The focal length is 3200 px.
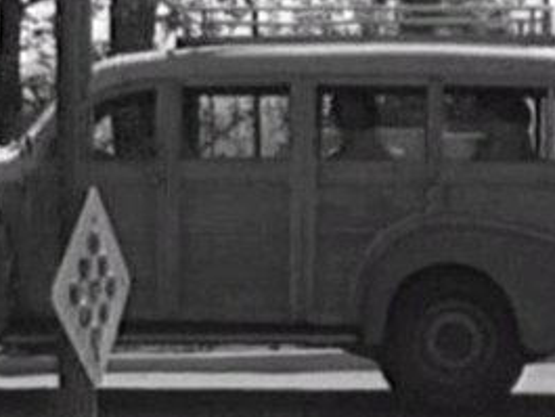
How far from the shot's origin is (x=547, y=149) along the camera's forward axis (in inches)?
739

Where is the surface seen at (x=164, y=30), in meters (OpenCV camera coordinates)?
(-0.85, -1.33, 23.94)

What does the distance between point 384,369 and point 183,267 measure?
135 cm

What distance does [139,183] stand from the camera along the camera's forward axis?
18.7m

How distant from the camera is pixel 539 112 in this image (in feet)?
61.8

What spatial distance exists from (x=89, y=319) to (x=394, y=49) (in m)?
6.89

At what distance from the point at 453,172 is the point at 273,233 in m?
1.11

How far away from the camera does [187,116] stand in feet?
61.8

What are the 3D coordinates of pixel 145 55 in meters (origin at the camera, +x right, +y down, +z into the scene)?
(-0.79, -0.92, 19.13)

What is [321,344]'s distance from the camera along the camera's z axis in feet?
61.9

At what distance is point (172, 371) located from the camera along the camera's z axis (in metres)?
22.2

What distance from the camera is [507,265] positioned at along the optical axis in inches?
728

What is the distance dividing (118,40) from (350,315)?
8.62 m

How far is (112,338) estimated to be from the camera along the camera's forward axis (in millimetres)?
12518

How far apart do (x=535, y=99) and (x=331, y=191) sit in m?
1.32

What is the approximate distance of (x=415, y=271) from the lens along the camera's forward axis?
18.6 metres

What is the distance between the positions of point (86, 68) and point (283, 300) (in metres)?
6.41

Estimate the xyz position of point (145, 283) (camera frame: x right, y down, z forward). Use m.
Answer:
(-0.78, 0.44, 18.79)
